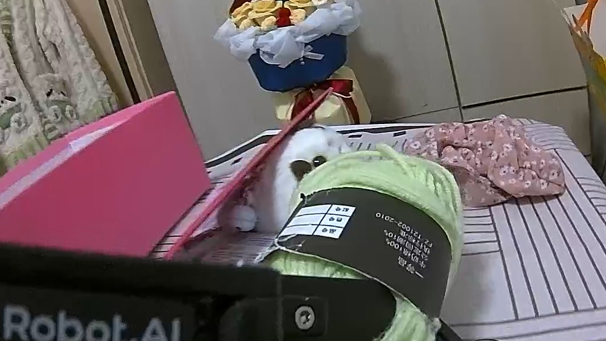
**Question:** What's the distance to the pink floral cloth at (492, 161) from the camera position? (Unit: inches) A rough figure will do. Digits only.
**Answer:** 11

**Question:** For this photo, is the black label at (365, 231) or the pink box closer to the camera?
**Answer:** black label

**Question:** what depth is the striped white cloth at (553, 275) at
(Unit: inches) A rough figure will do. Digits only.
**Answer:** 8

